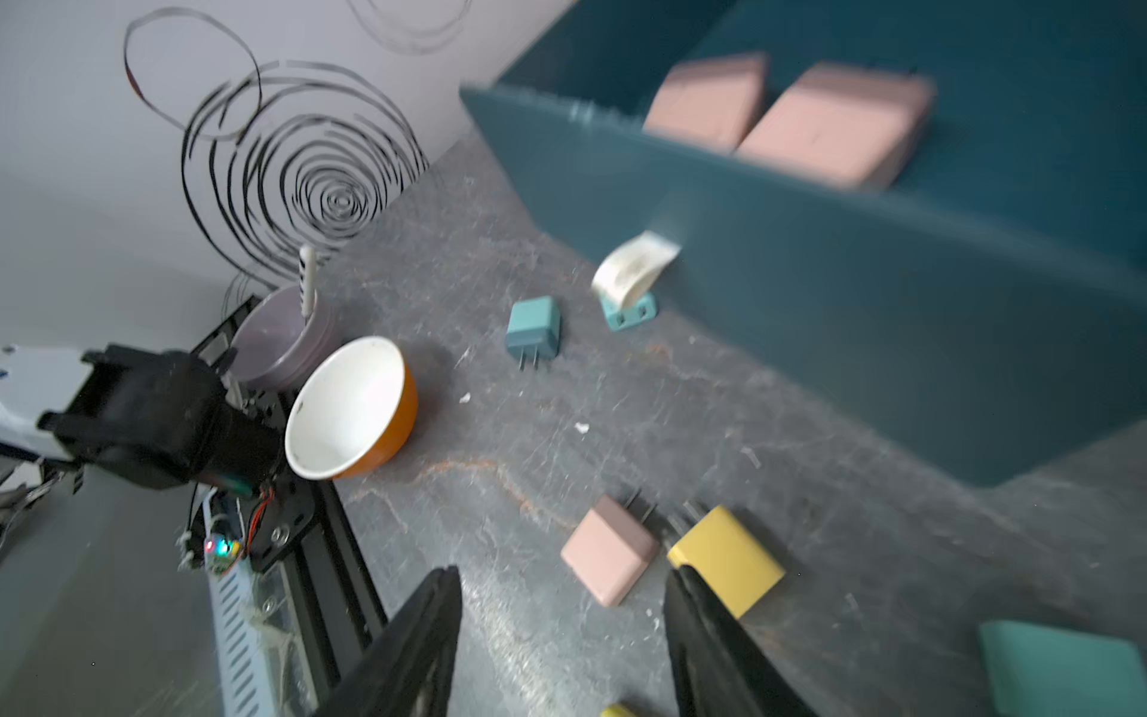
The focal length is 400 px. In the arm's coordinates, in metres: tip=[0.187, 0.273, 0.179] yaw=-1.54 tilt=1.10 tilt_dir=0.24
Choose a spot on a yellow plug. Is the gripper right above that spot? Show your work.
Yellow plug: pixel (727, 560)
Where the gripper would land: (676, 624)
Error right in the image ≈ 0.034 m
Error up in the image ≈ 0.025 m
Image right, in the arm's axes = (cos(yaw), sin(yaw)) = (cos(-1.54), sin(-1.54)) = (0.031, -1.000)
Image up, in the arm's axes = (-sin(yaw), cos(yaw)) = (1.000, 0.031)
Move = error right * image right + error up * image up = 0.034 * (0.031, -1.000) + 0.025 * (1.000, 0.031) = (0.026, -0.033) m
New position = tip + move = (0.187, 0.273) + (0.026, -0.033) = (0.213, 0.240) m
Distance to move = sqrt(0.026^2 + (-0.033)^2) = 0.042 m
Lined up (within 0.02 m)? 0.042 >= 0.02, so no
